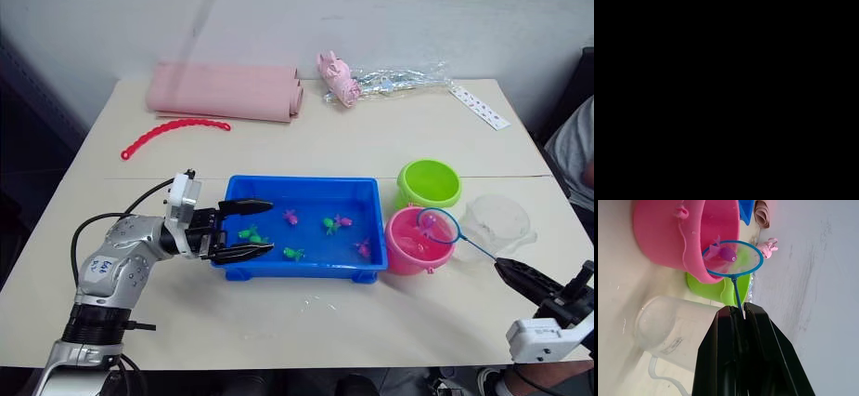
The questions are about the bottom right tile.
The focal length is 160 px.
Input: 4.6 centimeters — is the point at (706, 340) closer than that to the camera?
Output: no
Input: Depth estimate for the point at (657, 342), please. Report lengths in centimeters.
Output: roughly 20.3 centimeters
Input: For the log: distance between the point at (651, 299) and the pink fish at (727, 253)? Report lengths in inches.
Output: roughly 5.0 inches
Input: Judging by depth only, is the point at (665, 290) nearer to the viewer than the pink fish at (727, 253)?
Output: no
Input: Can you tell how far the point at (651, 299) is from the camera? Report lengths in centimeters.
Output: roughly 22.9 centimeters
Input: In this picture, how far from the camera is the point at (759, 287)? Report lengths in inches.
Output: roughly 29.6 inches
